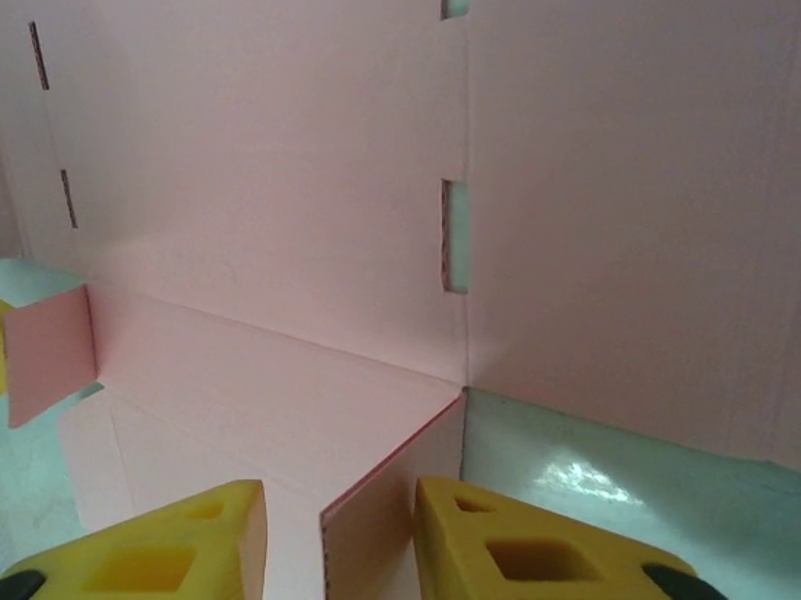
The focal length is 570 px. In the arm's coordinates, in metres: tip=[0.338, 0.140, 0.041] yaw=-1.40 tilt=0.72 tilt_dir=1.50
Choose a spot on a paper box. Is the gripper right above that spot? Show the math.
Paper box: at (234, 130)
Spot straight below the gripper: (435, 433)
Error right in the picture ≈ -0.054 m
Error up in the picture ≈ 0.059 m
Picture right, in the arm's axes = (cos(yaw), sin(yaw)) = (cos(-1.40), sin(-1.40)) = (0.170, -0.985)
Picture up, in the arm's axes = (-sin(yaw), cos(yaw)) = (0.985, 0.170)
Move = error right × picture right + error up × picture up = -0.054 × (0.170, -0.985) + 0.059 × (0.985, 0.170) = (0.049, 0.063) m
Target = tip + move = (0.338, 0.140) + (0.049, 0.063) = (0.387, 0.203) m
Length of the move = √(0.049² + 0.063²) = 0.080 m
Lined up (within 0.02 m)? 0.080 ≥ 0.02, so no
